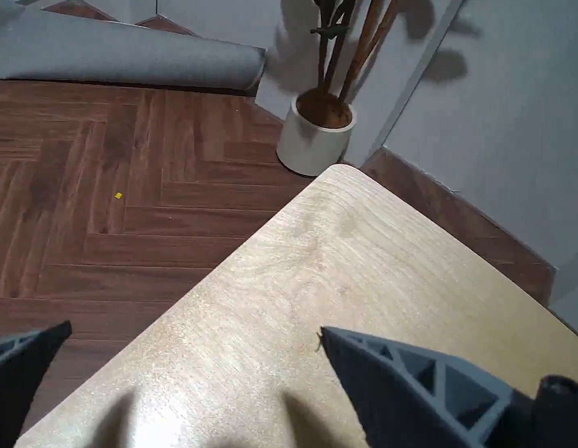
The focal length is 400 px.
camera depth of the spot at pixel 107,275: 38.8 in
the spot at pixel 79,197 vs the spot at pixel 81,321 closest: the spot at pixel 81,321
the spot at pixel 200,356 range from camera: 8.9 in
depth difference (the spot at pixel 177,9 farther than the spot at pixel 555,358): 59.3 in
